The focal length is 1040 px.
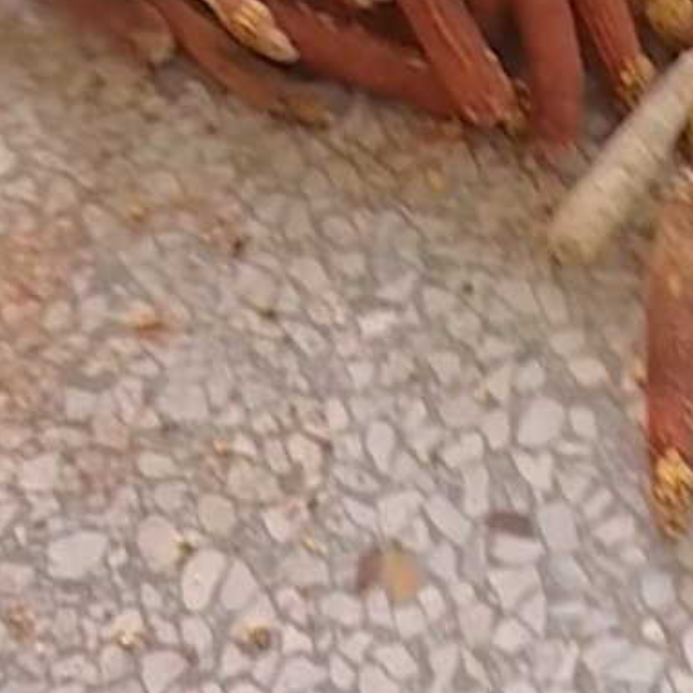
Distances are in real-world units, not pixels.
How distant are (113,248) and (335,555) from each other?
0.709 feet

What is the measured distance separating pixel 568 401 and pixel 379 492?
0.359ft

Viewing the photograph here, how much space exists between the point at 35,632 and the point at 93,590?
31mm

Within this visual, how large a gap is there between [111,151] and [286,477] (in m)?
0.23

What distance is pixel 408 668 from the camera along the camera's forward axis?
0.47 m

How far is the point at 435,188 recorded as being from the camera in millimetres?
596

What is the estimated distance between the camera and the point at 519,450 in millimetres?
519

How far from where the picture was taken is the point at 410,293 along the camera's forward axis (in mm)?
561

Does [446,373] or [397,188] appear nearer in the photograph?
[446,373]

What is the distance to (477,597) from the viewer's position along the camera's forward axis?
48.9 centimetres

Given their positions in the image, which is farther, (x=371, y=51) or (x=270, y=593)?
(x=371, y=51)

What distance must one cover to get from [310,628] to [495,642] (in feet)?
0.29

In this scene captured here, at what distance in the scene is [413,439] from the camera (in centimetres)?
52.5

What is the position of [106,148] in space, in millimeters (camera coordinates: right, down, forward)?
(-138, -115, 621)

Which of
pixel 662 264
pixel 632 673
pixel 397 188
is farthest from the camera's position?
pixel 397 188

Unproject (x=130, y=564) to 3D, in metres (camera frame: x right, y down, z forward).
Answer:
(-0.103, 0.105, 0.507)

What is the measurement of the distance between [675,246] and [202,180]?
26.7cm

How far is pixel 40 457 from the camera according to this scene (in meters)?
0.53

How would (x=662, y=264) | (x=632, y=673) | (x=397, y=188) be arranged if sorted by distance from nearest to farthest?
1. (x=632, y=673)
2. (x=662, y=264)
3. (x=397, y=188)

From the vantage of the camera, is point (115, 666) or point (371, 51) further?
point (371, 51)

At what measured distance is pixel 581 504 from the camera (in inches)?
19.91

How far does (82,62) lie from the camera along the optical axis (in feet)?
2.14

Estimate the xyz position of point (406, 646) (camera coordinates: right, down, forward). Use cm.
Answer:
(2.8, 14.0, 47.9)
